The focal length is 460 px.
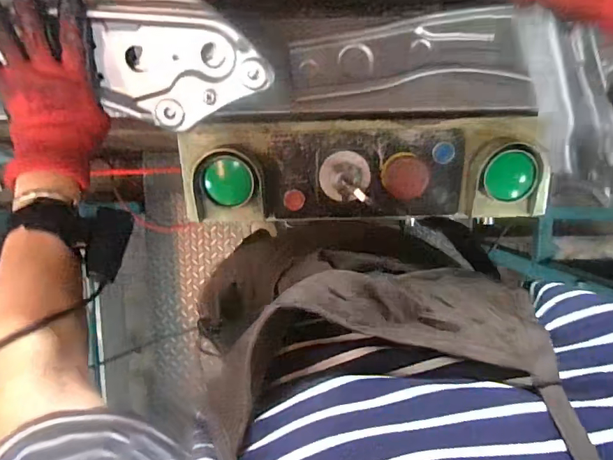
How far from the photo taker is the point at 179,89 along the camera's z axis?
19.08 inches

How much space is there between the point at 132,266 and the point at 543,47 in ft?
4.241

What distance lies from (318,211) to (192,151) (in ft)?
0.626

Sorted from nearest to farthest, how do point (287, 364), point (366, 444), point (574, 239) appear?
point (366, 444) < point (287, 364) < point (574, 239)

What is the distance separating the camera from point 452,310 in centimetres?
27.4

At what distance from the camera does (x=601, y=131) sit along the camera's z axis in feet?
1.398

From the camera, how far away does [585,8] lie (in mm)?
280

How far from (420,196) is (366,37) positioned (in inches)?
8.50

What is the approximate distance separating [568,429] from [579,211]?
1.688 meters

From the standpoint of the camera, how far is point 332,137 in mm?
610

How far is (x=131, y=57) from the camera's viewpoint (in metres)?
0.483

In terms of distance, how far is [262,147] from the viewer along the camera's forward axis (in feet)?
2.034

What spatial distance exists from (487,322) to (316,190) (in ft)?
1.300

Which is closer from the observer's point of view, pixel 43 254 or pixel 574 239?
pixel 43 254

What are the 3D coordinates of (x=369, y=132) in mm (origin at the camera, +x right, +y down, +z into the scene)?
(85, -130, 609)

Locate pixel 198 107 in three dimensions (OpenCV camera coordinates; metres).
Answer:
(-0.114, -0.130, 0.492)

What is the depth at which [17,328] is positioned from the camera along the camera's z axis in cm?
37.5

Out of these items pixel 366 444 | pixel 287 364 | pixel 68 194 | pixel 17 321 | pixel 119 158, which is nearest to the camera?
pixel 366 444

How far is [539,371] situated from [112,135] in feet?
4.210

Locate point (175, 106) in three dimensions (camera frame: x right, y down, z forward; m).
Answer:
(-0.140, -0.132, 0.497)

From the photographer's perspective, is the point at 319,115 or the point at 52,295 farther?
the point at 319,115

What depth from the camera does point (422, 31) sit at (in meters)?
0.568
